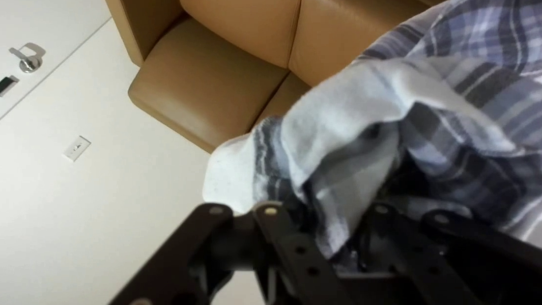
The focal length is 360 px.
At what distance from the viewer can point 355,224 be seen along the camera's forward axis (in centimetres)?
13.5

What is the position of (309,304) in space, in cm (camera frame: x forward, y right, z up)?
(7.7, 0.8, -3.3)

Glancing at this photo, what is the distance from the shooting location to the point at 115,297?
3.33 inches

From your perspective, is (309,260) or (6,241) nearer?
(309,260)

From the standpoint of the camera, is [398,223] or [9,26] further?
[9,26]

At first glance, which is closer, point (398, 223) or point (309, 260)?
point (309, 260)

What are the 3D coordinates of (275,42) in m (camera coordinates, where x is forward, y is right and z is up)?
(1.384, 0.018, 0.418)

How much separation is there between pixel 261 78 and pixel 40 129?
0.956 m

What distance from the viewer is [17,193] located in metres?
1.449

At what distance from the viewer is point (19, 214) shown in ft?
4.731

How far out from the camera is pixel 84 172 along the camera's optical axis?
1.491 meters

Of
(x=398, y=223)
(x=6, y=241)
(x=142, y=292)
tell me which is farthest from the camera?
(x=6, y=241)

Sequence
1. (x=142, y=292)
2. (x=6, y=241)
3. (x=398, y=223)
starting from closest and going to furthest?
1. (x=142, y=292)
2. (x=398, y=223)
3. (x=6, y=241)

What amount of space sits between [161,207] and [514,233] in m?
1.512

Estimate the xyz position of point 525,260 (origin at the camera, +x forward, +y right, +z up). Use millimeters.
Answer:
(101, 70, -30)

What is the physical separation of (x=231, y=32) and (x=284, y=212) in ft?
4.804

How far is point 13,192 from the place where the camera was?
1.447 metres

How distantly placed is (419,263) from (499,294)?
33 millimetres

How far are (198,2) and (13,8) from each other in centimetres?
82.2

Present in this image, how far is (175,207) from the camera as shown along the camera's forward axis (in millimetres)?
1527

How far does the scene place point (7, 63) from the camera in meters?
1.500

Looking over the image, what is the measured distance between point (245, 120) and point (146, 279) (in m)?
1.432

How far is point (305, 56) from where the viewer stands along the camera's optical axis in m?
1.368
